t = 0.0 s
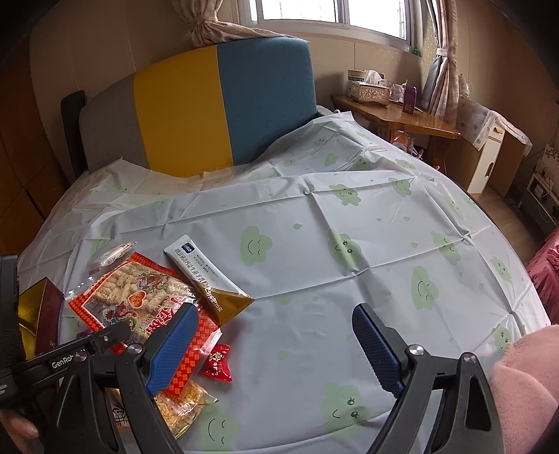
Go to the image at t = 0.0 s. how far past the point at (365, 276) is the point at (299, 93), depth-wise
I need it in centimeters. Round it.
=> Around 45cm, I think.
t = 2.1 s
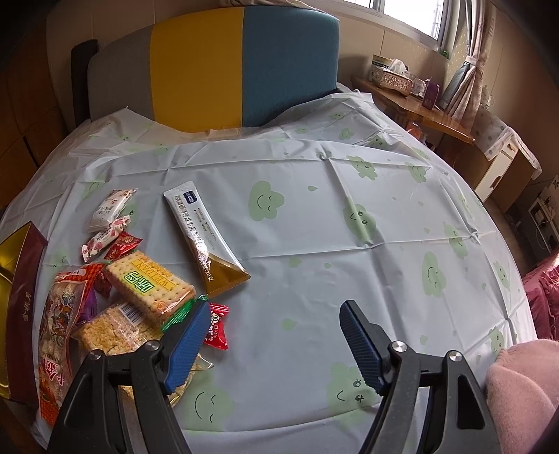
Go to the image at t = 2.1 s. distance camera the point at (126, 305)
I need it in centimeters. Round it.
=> 15cm from the camera.
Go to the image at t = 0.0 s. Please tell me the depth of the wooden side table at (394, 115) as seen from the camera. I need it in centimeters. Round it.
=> 67cm or so.
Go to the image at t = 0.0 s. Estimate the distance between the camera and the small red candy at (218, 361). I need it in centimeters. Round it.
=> I'd say 18cm.
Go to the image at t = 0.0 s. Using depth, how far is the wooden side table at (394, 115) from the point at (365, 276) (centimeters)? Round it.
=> The distance is about 82cm.
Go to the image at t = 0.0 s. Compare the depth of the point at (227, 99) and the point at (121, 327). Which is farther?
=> It would be the point at (227, 99).
